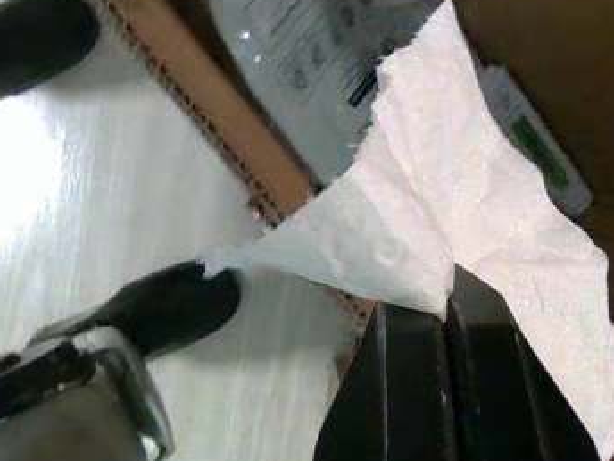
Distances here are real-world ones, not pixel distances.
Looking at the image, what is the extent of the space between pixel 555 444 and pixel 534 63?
44.3 centimetres

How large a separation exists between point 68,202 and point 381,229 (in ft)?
1.903

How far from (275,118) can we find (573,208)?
0.791ft

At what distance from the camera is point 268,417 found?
662 millimetres

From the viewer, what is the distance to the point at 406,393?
3.02 inches

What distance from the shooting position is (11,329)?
25.28 inches

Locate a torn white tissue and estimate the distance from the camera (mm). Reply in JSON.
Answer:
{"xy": [464, 193], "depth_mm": 123}

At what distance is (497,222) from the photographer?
0.420 ft

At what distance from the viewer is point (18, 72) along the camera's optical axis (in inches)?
22.15

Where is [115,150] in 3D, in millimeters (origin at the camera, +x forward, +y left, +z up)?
(630, 161, 68)

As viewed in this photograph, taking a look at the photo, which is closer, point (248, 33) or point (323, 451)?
point (323, 451)

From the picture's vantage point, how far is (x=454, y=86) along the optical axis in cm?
13.2

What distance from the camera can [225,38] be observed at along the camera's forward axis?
0.424m

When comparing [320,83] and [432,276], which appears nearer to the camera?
[432,276]

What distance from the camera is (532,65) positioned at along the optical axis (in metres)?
0.478

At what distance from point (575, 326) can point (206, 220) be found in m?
0.524

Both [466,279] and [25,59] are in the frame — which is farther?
[25,59]

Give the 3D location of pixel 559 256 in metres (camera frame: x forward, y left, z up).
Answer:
(0.136, -0.048, -0.005)
